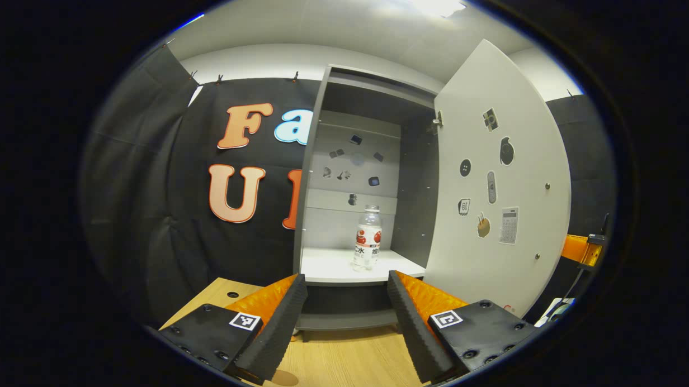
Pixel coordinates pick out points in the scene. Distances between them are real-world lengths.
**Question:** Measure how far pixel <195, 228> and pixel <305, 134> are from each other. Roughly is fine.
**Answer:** 0.86 metres

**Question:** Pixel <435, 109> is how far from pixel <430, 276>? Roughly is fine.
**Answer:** 0.59 metres

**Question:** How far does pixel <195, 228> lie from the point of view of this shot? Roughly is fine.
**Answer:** 0.71 metres

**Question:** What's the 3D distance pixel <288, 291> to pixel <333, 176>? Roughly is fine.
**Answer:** 0.61 metres

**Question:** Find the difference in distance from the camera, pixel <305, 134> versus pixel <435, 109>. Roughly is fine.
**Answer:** 0.41 metres

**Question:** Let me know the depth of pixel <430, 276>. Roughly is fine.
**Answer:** 0.41 metres

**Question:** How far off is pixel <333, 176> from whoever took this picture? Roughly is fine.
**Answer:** 0.70 metres

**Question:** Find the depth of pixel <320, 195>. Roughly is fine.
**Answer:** 0.68 metres

